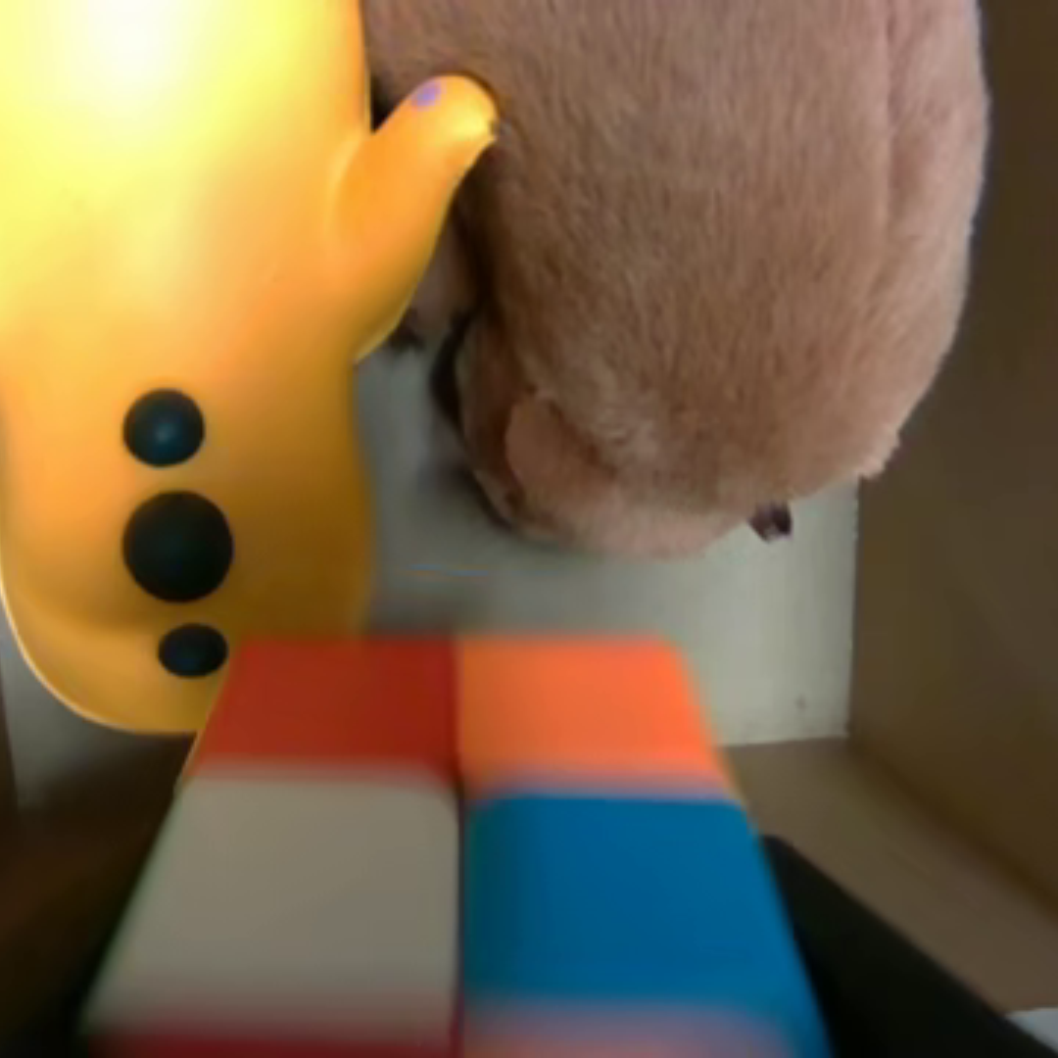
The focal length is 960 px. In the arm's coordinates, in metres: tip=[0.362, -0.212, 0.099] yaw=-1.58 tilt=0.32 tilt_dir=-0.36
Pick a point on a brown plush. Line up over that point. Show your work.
Brown plush: at (695, 283)
Going straight down, the gripper lands at: (405, 614)
Error right in the image ≈ 0.029 m
Error up in the image ≈ 0.060 m
Image right, in the arm's axes = (cos(yaw), sin(yaw)) = (cos(-1.58), sin(-1.58)) = (-0.009, -1.000)
Image up, in the arm's axes = (-sin(yaw), cos(yaw)) = (1.000, -0.009)
Move = error right × image right + error up × image up = 0.029 × (-0.009, -1.000) + 0.060 × (1.000, -0.009) = (0.060, -0.030) m
New position = tip + move = (0.362, -0.212) + (0.060, -0.030) = (0.422, -0.242) m
Length of the move = √(0.060² + (-0.030)²) = 0.067 m
Lined up before the move (within 0.02 m)? 0.067 ≥ 0.02, so no
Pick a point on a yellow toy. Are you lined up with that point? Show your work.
Yellow toy: at (142, 233)
Going straight down, the gripper lands at: (405, 614)
Error right in the image ≈ -0.038 m
Error up in the image ≈ 0.067 m
Image right, in the arm's axes = (cos(yaw), sin(yaw)) = (cos(-1.58), sin(-1.58)) = (-0.009, -1.000)
Image up, in the arm's axes = (-sin(yaw), cos(yaw)) = (1.000, -0.009)
Move = error right × image right + error up × image up = -0.038 × (-0.009, -1.000) + 0.067 × (1.000, -0.009) = (0.067, 0.037) m
New position = tip + move = (0.362, -0.212) + (0.067, 0.037) = (0.429, -0.175) m
Length of the move = √(0.067² + 0.037²) = 0.077 m
Lined up (within 0.02 m)? 0.077 ≥ 0.02, so no
